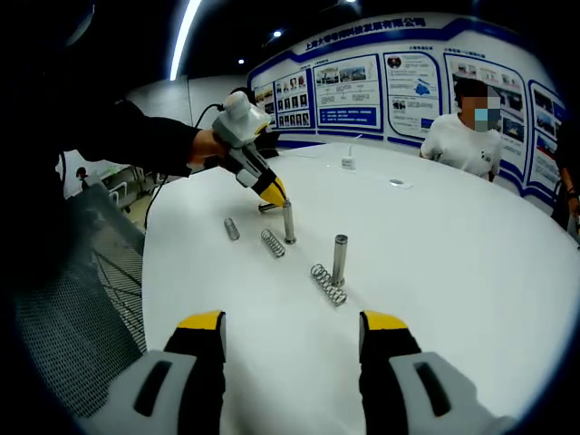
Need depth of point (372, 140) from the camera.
84.0 in
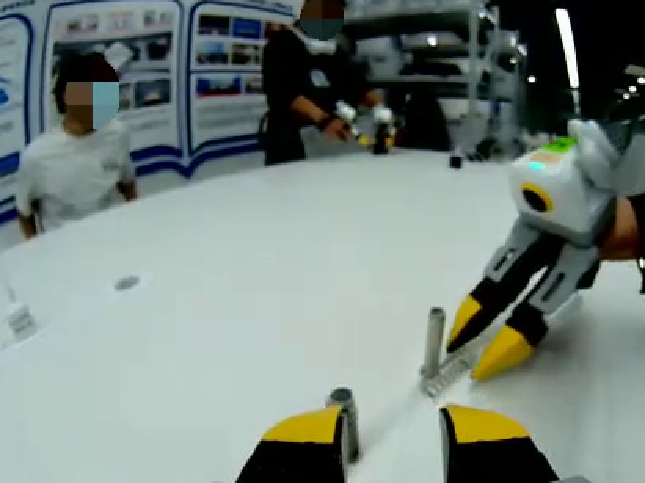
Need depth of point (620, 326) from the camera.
9.2 in
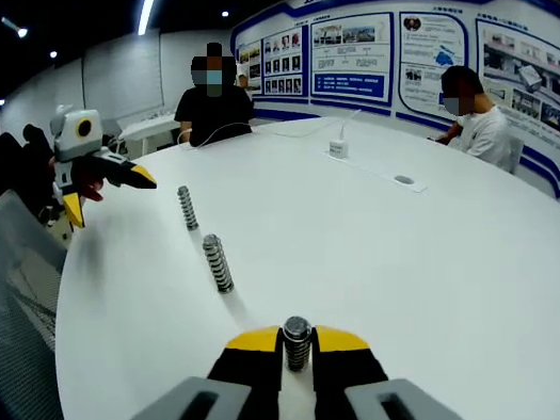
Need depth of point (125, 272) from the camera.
8.3 in
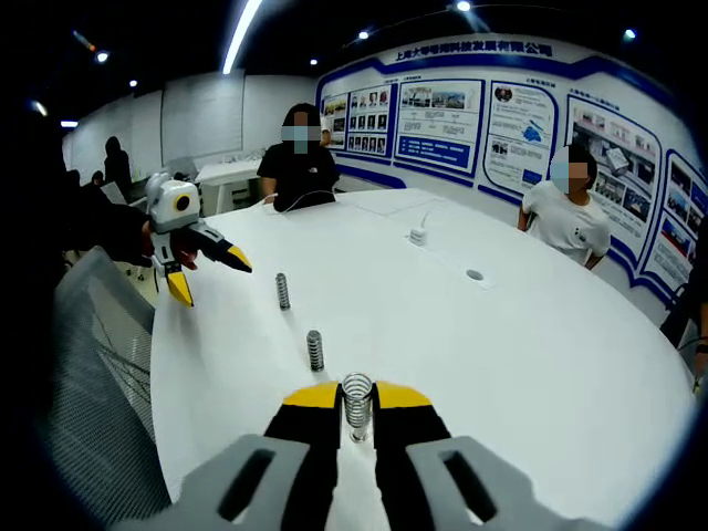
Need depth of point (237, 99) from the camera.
116.2 in
